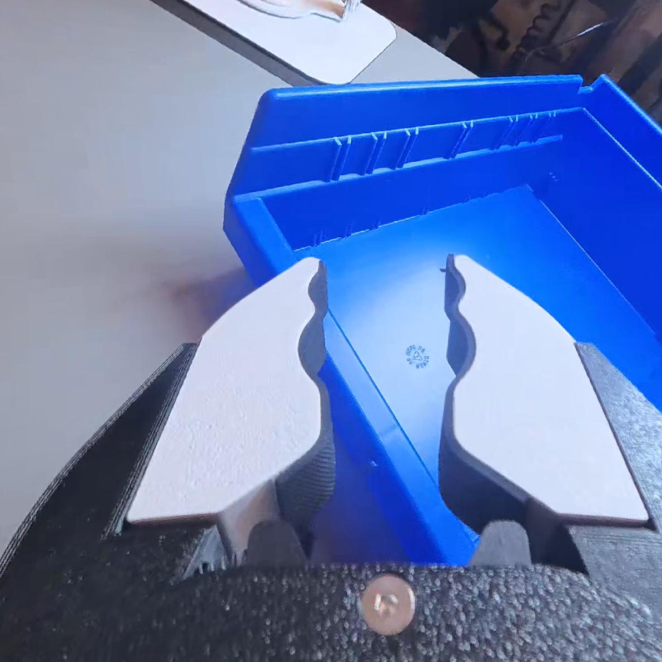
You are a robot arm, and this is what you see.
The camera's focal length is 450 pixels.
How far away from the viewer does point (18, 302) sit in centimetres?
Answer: 22.2 cm
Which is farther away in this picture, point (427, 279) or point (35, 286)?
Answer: point (427, 279)
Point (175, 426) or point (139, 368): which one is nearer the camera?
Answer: point (175, 426)
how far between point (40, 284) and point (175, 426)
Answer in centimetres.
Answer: 18.6 cm
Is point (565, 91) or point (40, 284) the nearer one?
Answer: point (40, 284)
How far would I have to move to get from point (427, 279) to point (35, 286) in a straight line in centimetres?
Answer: 21.0 cm
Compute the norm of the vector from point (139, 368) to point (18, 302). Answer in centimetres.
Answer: 6.1 cm
